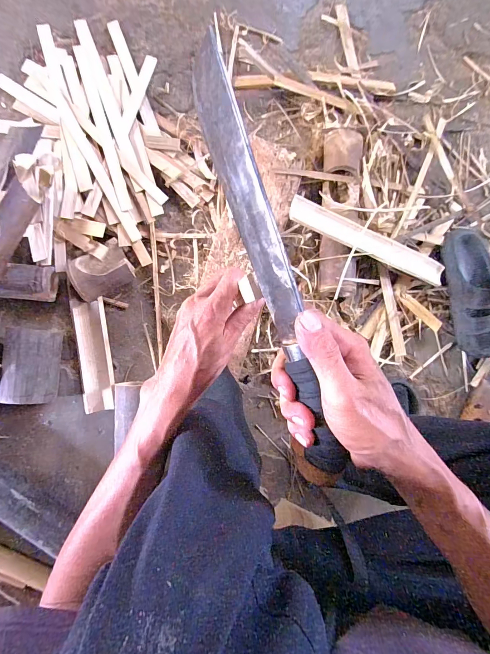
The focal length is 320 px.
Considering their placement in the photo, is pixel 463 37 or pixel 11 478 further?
pixel 463 37

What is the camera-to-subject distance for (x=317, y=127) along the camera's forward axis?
0.64 meters

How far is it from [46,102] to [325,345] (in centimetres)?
71.3

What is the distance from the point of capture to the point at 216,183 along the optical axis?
2.028 ft

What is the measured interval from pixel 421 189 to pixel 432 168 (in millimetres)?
45

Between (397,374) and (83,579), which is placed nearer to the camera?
(83,579)

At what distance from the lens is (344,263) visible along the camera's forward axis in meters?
0.57

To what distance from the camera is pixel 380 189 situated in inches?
24.25

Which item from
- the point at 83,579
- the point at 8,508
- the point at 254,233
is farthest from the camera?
the point at 8,508

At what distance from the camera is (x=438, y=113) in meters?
0.66

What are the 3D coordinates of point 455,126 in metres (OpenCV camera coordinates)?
(0.432, -0.411, 0.660)

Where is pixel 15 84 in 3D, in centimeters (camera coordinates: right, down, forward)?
(-43.5, -45.9, 60.9)

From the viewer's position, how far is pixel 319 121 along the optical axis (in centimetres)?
63.4

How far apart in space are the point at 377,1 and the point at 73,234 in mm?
770

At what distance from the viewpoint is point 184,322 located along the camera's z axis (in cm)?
29.3

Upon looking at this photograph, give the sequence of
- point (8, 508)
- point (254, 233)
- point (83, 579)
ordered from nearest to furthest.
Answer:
point (254, 233), point (83, 579), point (8, 508)

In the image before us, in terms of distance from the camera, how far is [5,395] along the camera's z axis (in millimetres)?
530

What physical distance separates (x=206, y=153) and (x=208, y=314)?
0.47 metres

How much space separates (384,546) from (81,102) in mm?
841

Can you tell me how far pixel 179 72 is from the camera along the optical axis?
2.080 ft

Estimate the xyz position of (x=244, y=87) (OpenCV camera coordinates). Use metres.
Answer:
(-0.001, -0.473, 0.634)

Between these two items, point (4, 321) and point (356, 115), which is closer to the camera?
point (4, 321)

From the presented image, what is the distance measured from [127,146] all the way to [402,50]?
593mm
